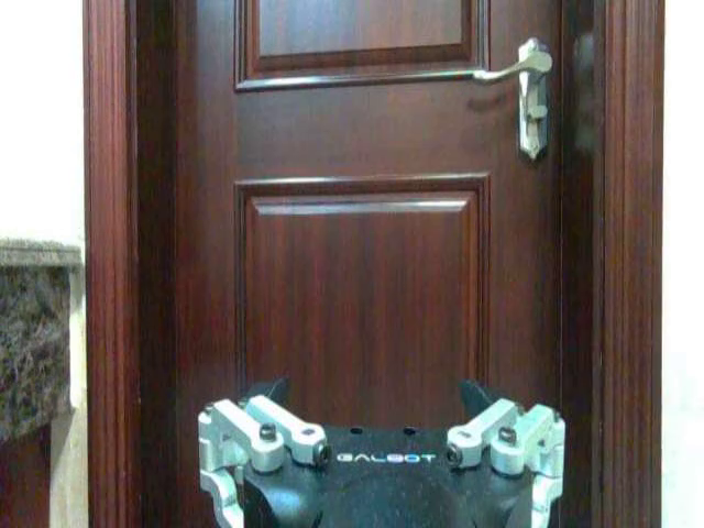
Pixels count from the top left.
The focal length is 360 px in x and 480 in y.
1. Which lies at a shorter distance from the camera: the point at (124, 394) or the point at (185, 463)?
Looking at the point at (124, 394) and the point at (185, 463), what sits nearer the lens is the point at (124, 394).
2. What's the depth of the point at (381, 167) in this frame? Give it in m.
The point at (381, 167) sits 0.62 m from the camera.
3. Is the point at (590, 318) in front of the point at (437, 207), as seen from the camera? Answer yes or no.
Yes.
